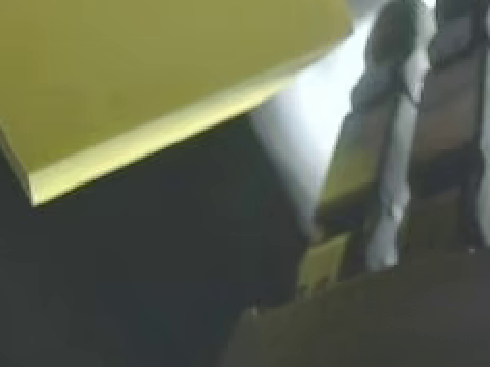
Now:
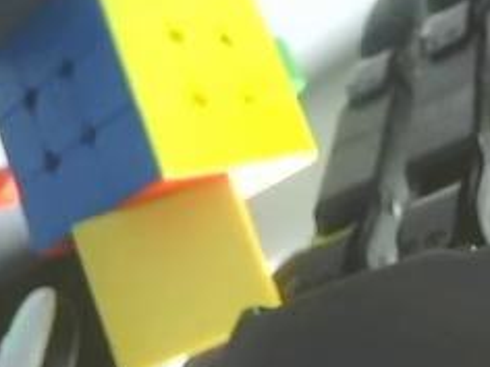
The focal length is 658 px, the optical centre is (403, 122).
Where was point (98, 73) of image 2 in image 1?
out of view
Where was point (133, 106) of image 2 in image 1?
out of view
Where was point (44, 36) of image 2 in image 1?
out of view
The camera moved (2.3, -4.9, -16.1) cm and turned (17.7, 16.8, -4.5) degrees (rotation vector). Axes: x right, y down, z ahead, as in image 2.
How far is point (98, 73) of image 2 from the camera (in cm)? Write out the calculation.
Match in image 1: out of view, so can't triangulate
Estimated depth ≈ 20.8 cm
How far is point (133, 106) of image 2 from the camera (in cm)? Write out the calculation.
Match in image 1: out of view, so can't triangulate
Estimated depth ≈ 20.2 cm
